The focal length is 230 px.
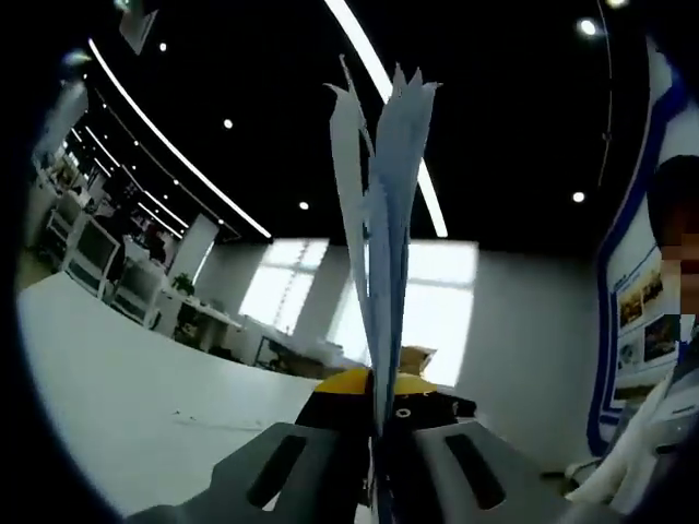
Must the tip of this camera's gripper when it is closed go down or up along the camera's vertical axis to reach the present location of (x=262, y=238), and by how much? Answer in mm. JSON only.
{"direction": "up", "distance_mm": 629}

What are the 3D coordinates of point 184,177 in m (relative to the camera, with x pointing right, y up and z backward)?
(-4.103, 1.880, -3.540)

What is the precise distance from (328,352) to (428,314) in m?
1.23

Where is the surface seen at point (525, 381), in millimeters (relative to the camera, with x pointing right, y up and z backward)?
(1570, -1201, -1708)

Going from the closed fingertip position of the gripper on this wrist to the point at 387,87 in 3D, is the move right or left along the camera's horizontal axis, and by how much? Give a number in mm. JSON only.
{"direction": "right", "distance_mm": 113}

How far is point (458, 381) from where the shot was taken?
2.05 m

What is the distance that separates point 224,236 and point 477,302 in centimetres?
655.6

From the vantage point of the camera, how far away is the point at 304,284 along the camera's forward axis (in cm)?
368.8

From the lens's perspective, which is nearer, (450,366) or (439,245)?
(450,366)

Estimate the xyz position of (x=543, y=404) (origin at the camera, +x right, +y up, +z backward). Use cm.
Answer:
(173.1, -141.9, -147.8)

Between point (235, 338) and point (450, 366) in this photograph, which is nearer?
point (450, 366)

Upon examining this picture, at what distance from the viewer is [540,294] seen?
2.07 m

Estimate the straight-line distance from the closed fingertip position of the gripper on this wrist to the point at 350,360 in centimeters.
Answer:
283.3

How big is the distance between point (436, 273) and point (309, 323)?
1909mm

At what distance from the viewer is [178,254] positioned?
397.2 cm

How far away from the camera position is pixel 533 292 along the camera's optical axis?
6.948 feet

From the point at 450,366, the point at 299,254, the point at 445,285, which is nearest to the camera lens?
the point at 450,366

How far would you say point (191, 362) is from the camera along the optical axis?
567 millimetres

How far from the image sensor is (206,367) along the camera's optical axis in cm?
62.0

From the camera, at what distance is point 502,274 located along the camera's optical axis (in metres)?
2.40

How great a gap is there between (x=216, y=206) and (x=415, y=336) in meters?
5.12

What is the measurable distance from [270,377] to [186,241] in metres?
5.12

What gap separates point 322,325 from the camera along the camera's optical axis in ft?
10.13

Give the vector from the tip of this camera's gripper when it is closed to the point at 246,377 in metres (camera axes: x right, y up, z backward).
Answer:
(-0.517, -0.426, -0.647)

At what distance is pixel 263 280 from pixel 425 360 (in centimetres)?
366.7

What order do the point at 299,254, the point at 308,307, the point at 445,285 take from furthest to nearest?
the point at 299,254 → the point at 308,307 → the point at 445,285
